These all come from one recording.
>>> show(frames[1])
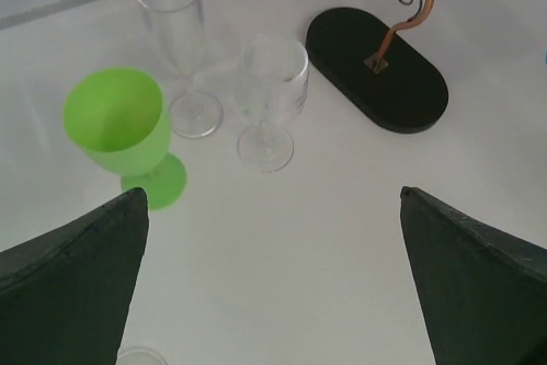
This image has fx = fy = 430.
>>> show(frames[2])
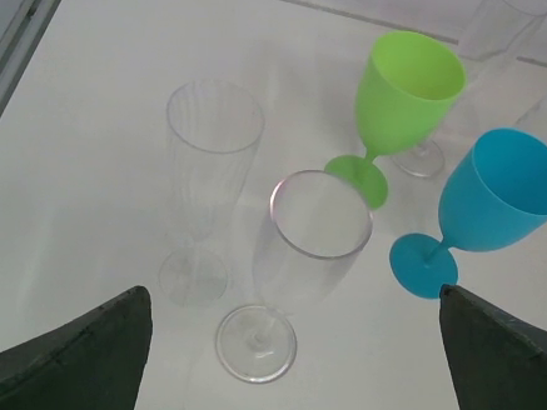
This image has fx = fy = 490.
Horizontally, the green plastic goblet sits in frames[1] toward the left.
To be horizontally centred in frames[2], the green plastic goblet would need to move left.
